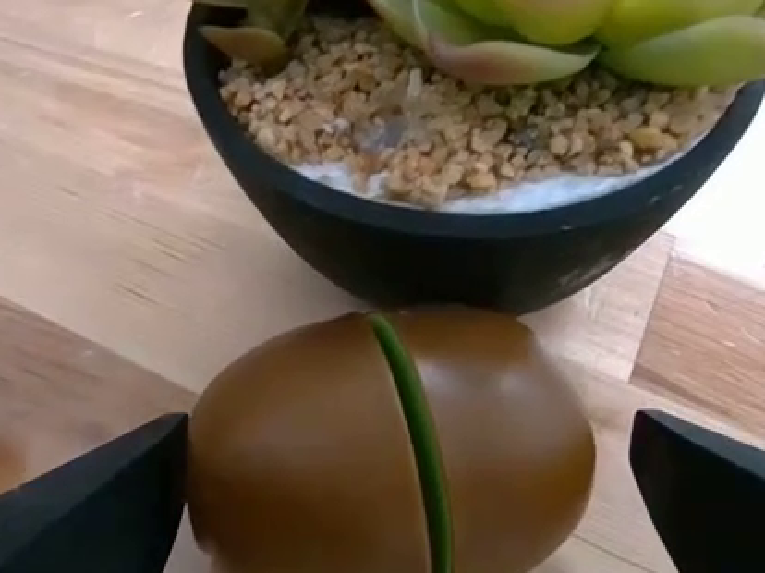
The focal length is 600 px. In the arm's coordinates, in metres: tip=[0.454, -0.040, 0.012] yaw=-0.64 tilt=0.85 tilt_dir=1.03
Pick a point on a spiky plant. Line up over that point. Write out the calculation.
Spiky plant: pixel (472, 158)
Where the gripper would land: (422, 436)
Offset right in the picture ≈ 0.010 m
Offset up in the picture ≈ 0.027 m
Picture right, in the arm's axes = (cos(yaw), sin(yaw)) = (cos(-0.64), sin(-0.64)) = (0.802, -0.597)
Picture up, in the arm's axes = (-sin(yaw), cos(yaw)) = (0.597, 0.802)
Move = offset right × picture right + offset up × picture up = 0.010 × (0.802, -0.597) + 0.027 × (0.597, 0.802) = (0.024, 0.016) m
Target = tip + move = (0.454, -0.040) + (0.024, 0.016) = (0.478, -0.024) m
Length of the move = √(0.024² + 0.016²) = 0.029 m
Lined up before the move (within 0.02 m)? 0.029 ≥ 0.02, so no
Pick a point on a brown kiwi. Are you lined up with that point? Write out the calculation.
Brown kiwi: pixel (388, 485)
Where the gripper would land: (422, 436)
Offset right in the picture ≈ -0.004 m
Offset up in the picture ≈ -0.015 m
Picture right, in the arm's axes = (cos(yaw), sin(yaw)) = (cos(-0.64), sin(-0.64)) = (0.802, -0.597)
Picture up, in the arm's axes = (-sin(yaw), cos(yaw)) = (0.597, 0.802)
Move = offset right × picture right + offset up × picture up = -0.004 × (0.802, -0.597) + (-0.015) × (0.597, 0.802) = (-0.012, -0.010) m
Target = tip + move = (0.454, -0.040) + (-0.012, -0.010) = (0.442, -0.050) m
Length of the move = √((-0.012)² + (-0.010)²) = 0.016 m
Lined up (within 0.02 m)? 0.016 < 0.02, so yes
